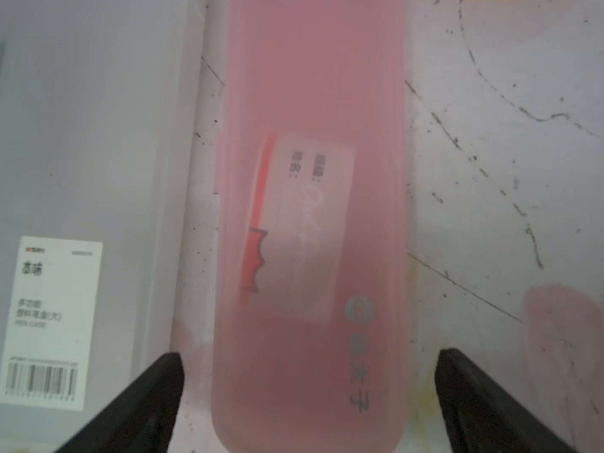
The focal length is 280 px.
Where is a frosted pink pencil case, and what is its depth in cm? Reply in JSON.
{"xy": [309, 219], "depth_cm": 11.4}
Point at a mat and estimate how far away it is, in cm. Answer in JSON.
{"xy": [563, 177], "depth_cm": 13.0}
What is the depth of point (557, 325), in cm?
12.4
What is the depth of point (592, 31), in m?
0.136
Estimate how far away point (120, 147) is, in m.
0.115
